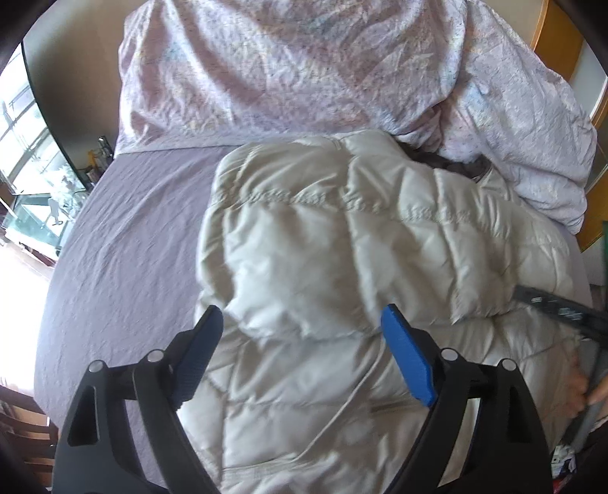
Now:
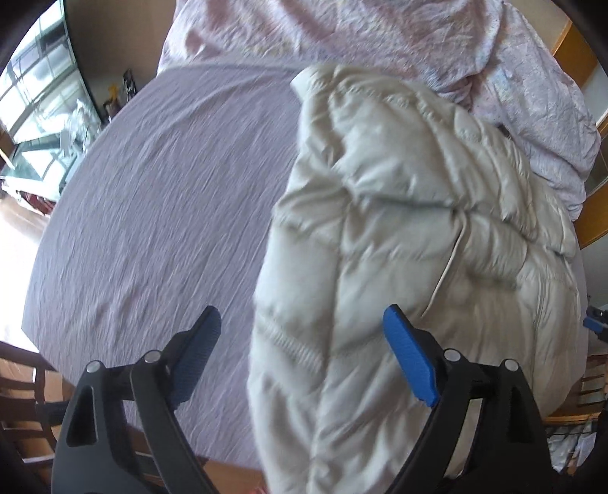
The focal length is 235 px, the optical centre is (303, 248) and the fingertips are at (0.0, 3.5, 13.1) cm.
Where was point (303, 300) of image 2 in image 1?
[199, 432]
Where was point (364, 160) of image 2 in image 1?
[249, 307]
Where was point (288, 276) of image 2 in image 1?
[189, 412]
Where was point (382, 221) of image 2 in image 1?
[277, 361]
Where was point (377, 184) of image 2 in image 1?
[265, 331]
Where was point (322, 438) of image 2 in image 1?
out of view
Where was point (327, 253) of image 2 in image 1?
[217, 397]
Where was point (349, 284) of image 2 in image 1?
[232, 426]
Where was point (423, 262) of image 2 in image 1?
[307, 411]
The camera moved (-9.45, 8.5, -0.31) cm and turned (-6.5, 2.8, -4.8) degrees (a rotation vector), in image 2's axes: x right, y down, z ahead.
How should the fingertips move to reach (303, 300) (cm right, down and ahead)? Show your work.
Match in image 1: (199, 432)
Lens distortion: too large to triangulate
Depth ≈ 13.8 cm
Right of the camera = (x - centre x) × depth / focal length = (303 - 303) × 13.8 / 235 = 0.0 cm
Down from the camera = (y - centre y) × depth / focal length = (300 - 248) × 13.8 / 235 = 3.1 cm
Offset = (right, down, depth) - fingertips = (0.0, 3.1, 13.8) - (0.0, 3.5, 13.1) = (0.0, -0.4, 0.7) cm
If I closed now, would that point be between the fingertips? maybe
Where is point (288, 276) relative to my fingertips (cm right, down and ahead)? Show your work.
Match in image 1: (189, 412)
Lens distortion: too large to triangulate
Depth ≈ 14.5 cm
Right of the camera = (x - centre x) × depth / focal length = (288 - 303) × 14.5 / 235 = -0.9 cm
Down from the camera = (y - centre y) × depth / focal length = (276 - 248) × 14.5 / 235 = 1.7 cm
Offset = (right, down, depth) - fingertips = (-0.9, 1.7, 14.5) - (0.0, 3.5, 13.1) = (-0.9, -1.8, 1.4) cm
If I closed now, would that point be between the fingertips? no
